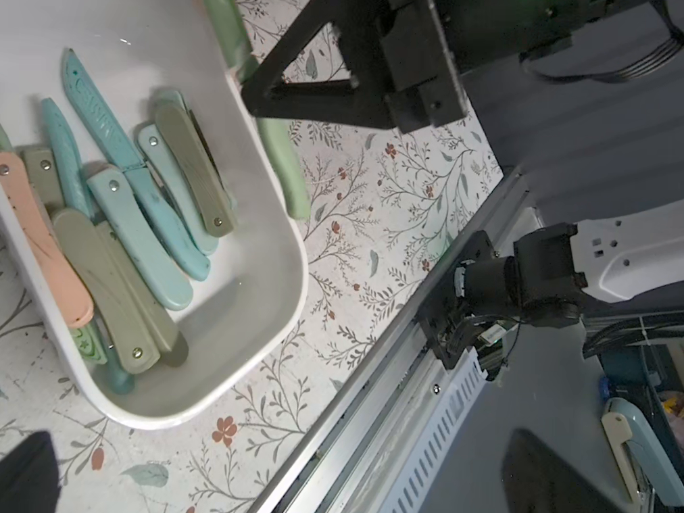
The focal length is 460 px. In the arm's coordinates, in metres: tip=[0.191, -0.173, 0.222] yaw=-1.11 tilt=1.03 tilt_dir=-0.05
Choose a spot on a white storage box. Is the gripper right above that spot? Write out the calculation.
White storage box: at (10, 7)
Spot straight below the gripper: (35, 413)
Gap right in the picture ≈ -0.057 m
Gap up in the picture ≈ 0.205 m
Picture right, in the arm's axes = (cos(yaw), sin(yaw)) = (cos(-1.11), sin(-1.11)) = (0.445, -0.896)
Picture up, in the arm's axes = (-sin(yaw), cos(yaw)) = (0.896, 0.445)
Move = gap right × picture right + gap up × picture up = -0.057 × (0.445, -0.896) + 0.205 × (0.896, 0.445) = (0.158, 0.142) m
New position = tip + move = (0.191, -0.173) + (0.158, 0.142) = (0.349, -0.031) m
Length of the move = √(0.158² + 0.142²) = 0.212 m
Lined up (within 0.02 m)? 0.212 ≥ 0.02, so no
